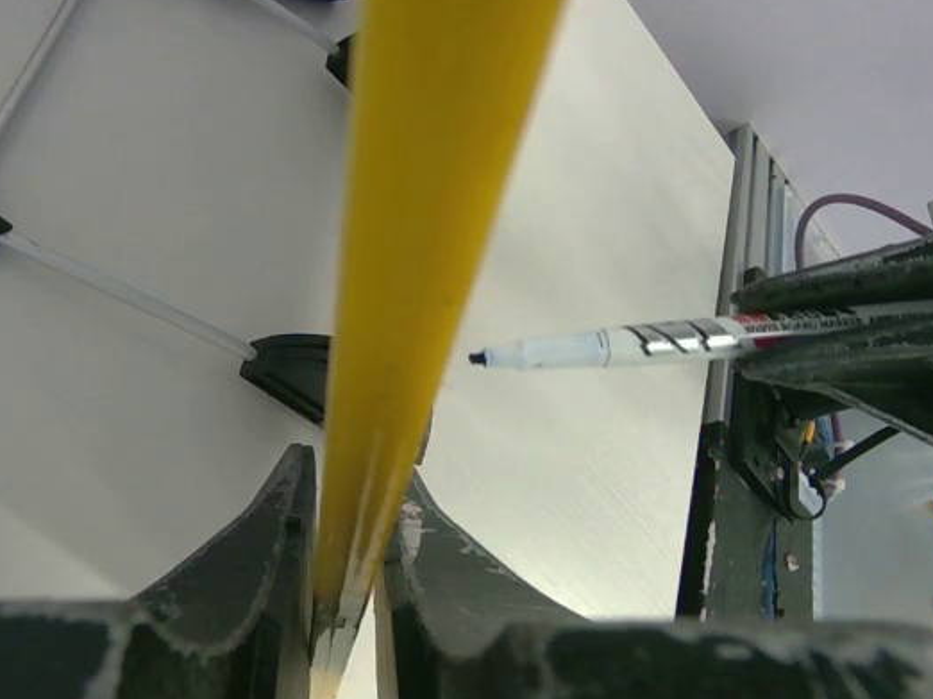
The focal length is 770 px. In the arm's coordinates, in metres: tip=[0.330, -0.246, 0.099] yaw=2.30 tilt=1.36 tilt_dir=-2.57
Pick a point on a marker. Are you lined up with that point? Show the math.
Marker: at (712, 338)
Where the gripper would land if it went straight down: (146, 542)
Error right in the image ≈ 0.081 m
Error up in the image ≈ 0.035 m
Image right, in the arm's axes = (cos(yaw), sin(yaw)) = (cos(2.30), sin(2.30)) = (-0.666, 0.746)
Image up, in the arm's axes = (-sin(yaw), cos(yaw)) = (-0.746, -0.666)
Move = error right · image right + error up · image up = 0.081 · (-0.666, 0.746) + 0.035 · (-0.746, -0.666) = (-0.080, 0.037) m
New position = tip + move = (0.330, -0.246) + (-0.080, 0.037) = (0.250, -0.209) m
Distance to move = √((-0.080)² + 0.037²) = 0.088 m
Lined up (within 0.02 m)? 0.088 ≥ 0.02, so no
